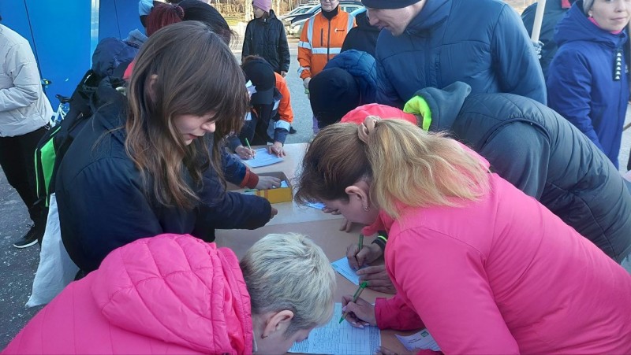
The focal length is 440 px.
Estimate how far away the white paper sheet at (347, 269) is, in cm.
157.7
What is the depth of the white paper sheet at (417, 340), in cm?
127.0
